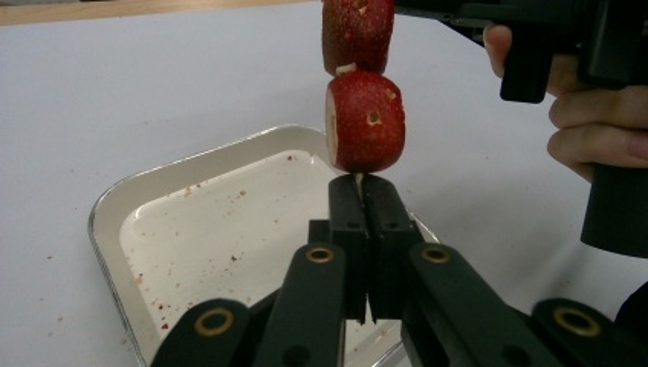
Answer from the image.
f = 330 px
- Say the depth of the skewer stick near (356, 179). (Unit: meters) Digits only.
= 0.091
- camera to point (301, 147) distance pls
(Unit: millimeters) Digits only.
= 241
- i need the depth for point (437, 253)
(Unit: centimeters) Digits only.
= 6.6
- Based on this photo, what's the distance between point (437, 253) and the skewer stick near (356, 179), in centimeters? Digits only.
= 3.2
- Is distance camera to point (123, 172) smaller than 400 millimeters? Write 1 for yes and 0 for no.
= 1
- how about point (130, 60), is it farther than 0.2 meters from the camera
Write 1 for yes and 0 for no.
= 1
